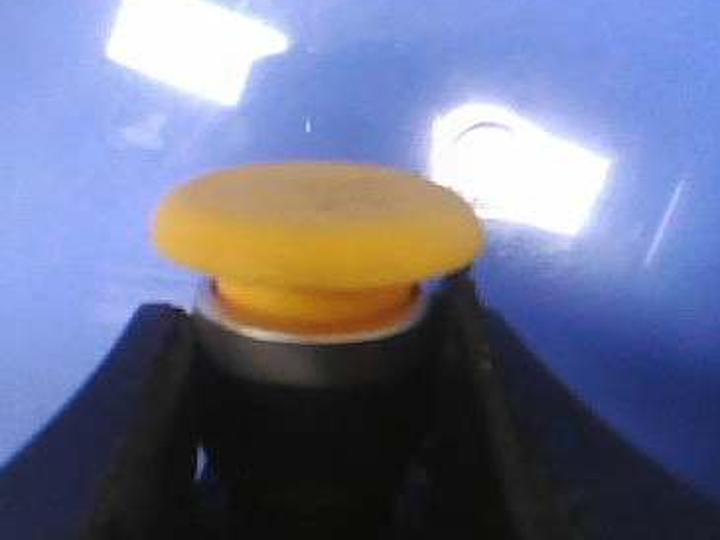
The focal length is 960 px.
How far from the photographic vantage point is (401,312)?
4.74 inches

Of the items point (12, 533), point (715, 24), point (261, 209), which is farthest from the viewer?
point (715, 24)

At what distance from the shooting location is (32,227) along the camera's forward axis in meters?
0.18

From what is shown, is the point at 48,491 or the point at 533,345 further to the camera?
the point at 533,345

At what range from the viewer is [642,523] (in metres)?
0.08

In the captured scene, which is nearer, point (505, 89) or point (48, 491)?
point (48, 491)

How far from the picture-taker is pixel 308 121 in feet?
0.59

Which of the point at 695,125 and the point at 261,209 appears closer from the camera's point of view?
the point at 261,209

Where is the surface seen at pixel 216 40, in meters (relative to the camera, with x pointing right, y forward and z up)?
(-0.027, 0.178, 0.043)

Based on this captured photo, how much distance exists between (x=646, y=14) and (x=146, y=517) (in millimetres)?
128

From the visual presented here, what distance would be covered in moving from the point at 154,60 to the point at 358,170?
5.9 centimetres

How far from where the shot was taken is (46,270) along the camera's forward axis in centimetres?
18.7

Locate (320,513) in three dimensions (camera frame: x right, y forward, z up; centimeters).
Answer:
(-0.5, 11.8, -2.8)

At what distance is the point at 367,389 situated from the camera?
115 millimetres

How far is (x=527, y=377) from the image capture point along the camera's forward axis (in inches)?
4.28

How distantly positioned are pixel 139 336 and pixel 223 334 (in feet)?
0.04

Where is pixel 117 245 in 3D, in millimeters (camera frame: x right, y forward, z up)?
(-47, 186, 5)

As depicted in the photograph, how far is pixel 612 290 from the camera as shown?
183 mm

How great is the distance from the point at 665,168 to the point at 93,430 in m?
0.12

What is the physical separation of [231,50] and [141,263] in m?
0.04

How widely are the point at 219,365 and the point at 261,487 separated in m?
0.01

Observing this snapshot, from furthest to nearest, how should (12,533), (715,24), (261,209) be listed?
1. (715,24)
2. (261,209)
3. (12,533)

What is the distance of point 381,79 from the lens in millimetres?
179
